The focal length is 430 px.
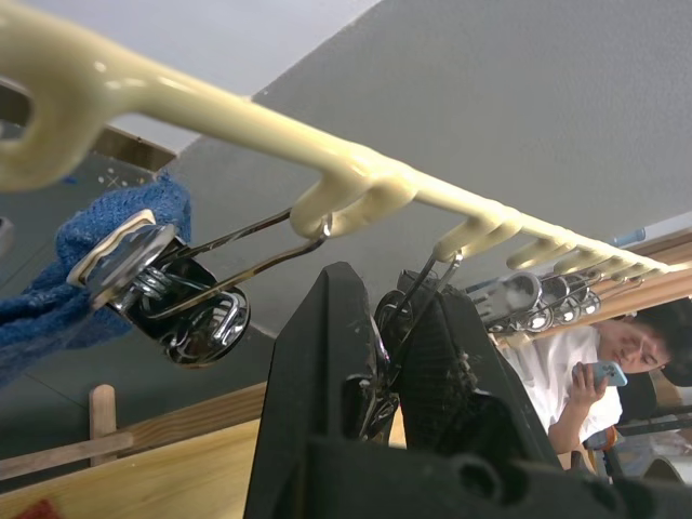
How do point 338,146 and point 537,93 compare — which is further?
point 537,93

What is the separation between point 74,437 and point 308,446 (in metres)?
0.954

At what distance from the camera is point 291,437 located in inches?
2.43

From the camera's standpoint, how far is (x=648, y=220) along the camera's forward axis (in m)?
0.449

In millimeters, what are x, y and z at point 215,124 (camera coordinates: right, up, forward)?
(-19, 20, 63)

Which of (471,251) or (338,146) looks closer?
(338,146)

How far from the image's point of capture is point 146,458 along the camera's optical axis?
0.251 m

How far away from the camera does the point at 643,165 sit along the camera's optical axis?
0.432 m

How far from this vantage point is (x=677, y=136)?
406mm

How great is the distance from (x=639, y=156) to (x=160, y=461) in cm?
50.4

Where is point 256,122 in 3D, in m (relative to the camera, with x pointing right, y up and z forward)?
(-0.013, 0.021, 0.065)

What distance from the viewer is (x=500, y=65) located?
0.522m

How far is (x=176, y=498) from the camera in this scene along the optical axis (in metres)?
0.256

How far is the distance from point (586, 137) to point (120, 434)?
0.910 metres

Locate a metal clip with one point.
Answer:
(417, 293)

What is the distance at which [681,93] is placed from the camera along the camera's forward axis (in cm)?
39.4

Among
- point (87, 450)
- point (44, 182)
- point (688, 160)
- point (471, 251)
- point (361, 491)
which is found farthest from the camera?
point (87, 450)

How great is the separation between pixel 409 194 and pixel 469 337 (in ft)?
0.090
